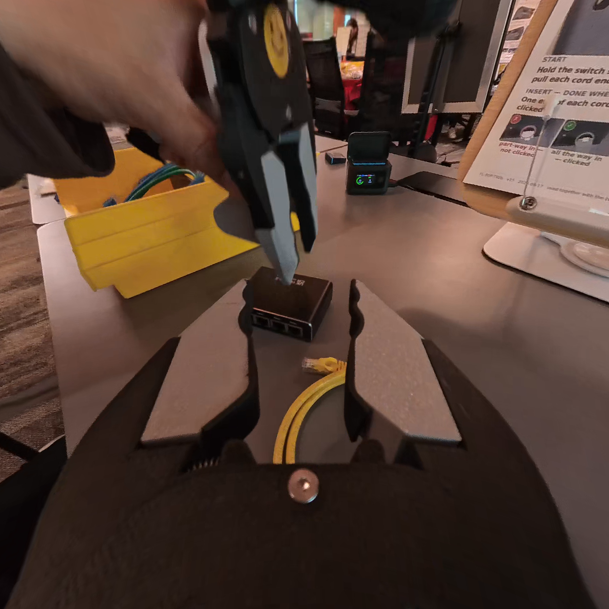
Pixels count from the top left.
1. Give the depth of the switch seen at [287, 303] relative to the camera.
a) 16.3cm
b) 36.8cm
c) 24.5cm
c
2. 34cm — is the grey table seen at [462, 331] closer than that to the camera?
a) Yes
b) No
a
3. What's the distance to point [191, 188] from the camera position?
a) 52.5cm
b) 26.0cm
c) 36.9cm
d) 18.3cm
b
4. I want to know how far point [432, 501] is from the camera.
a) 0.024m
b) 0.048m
b
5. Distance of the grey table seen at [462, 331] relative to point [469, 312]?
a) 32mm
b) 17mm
a
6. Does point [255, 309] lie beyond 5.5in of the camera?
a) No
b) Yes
b
